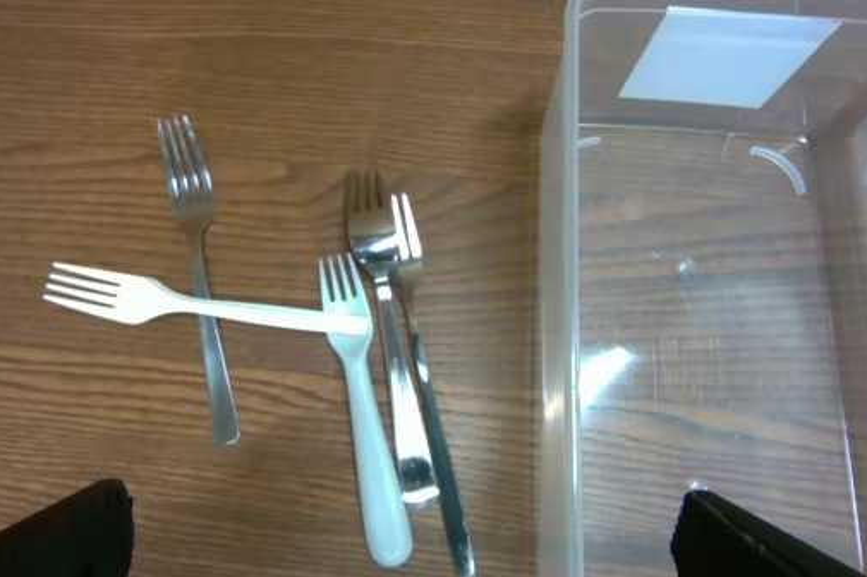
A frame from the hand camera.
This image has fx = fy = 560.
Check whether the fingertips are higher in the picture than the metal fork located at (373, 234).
No

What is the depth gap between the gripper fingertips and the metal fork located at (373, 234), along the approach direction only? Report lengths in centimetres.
22.4 cm

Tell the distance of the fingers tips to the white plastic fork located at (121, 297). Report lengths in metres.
0.265 m

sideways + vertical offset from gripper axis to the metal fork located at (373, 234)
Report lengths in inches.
Left: 0.7 in, down: 1.0 in

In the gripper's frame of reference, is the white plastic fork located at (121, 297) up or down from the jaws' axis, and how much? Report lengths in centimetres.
Down: 5.6 cm

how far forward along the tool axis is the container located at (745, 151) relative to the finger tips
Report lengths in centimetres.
26.9 cm

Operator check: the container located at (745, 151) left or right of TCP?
Right

